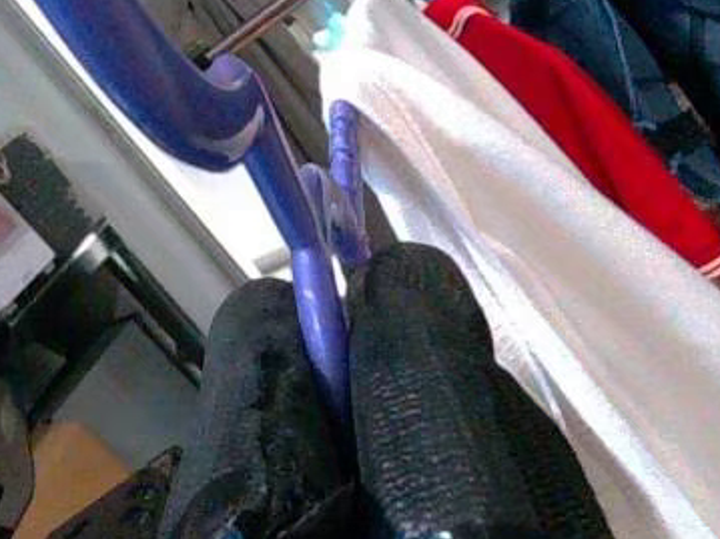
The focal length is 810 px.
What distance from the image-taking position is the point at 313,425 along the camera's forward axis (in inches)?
2.68

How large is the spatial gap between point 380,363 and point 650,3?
2.161 feet

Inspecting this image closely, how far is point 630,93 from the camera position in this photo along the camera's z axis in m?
0.648

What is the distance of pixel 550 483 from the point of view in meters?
0.062

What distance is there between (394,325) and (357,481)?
15mm

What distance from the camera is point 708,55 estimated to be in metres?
0.647

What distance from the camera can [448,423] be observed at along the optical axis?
63mm

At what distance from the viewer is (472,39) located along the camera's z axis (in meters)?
0.652

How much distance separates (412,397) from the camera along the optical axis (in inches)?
2.60

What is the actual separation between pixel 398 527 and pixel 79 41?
4.1cm

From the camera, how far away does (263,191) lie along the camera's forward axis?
0.079 meters

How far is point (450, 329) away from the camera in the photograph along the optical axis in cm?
7.4

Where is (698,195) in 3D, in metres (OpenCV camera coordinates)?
(0.265, -0.059, 0.654)

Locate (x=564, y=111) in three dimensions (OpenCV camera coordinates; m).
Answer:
(0.157, -0.123, 0.634)

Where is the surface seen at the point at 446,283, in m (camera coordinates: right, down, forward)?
(0.008, 0.001, 0.082)
